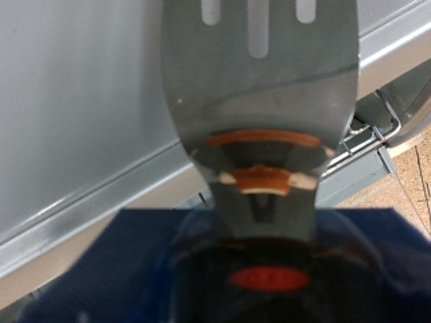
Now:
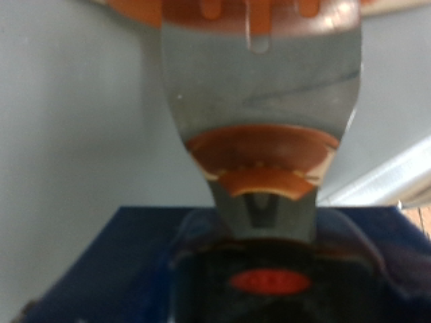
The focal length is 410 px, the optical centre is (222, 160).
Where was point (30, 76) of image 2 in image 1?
out of view
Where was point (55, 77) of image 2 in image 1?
out of view
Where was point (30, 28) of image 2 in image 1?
out of view
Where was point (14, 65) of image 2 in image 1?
out of view
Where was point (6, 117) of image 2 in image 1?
out of view
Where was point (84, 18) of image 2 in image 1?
out of view
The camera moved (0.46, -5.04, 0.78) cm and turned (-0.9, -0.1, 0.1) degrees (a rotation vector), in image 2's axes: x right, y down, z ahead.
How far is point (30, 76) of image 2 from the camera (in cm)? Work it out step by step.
Match in image 1: out of view, so can't triangulate
Depth ~ 13.5 cm
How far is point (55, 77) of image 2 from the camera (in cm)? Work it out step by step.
Match in image 1: out of view, so can't triangulate
Depth ~ 13.5 cm
